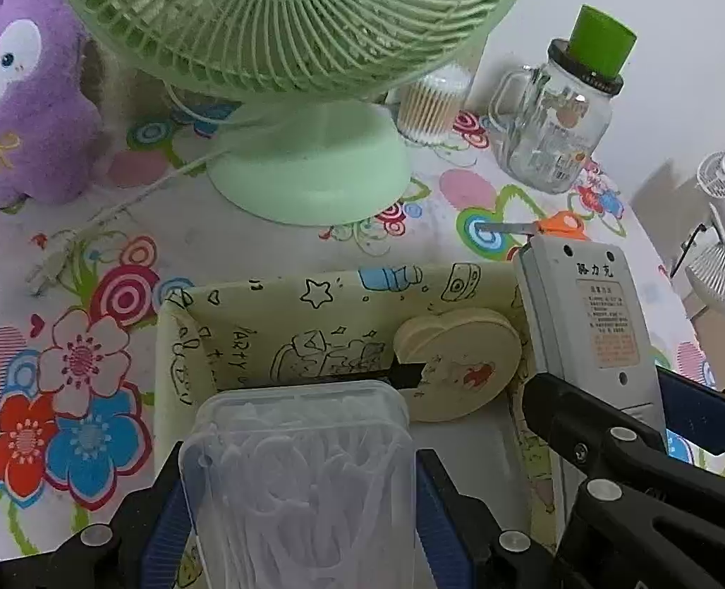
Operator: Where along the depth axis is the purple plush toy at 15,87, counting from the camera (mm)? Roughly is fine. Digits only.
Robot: 212
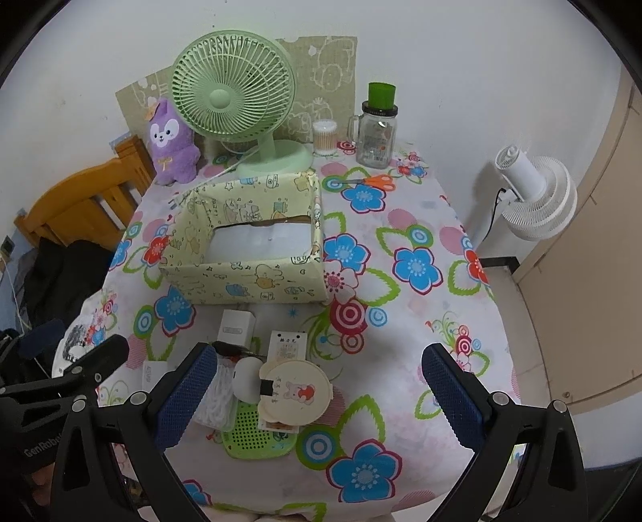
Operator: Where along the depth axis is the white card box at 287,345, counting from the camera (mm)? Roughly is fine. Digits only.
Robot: 280
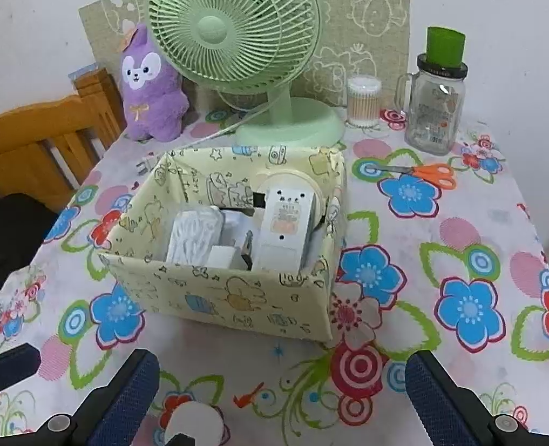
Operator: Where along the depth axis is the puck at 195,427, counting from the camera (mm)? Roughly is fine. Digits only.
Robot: 227
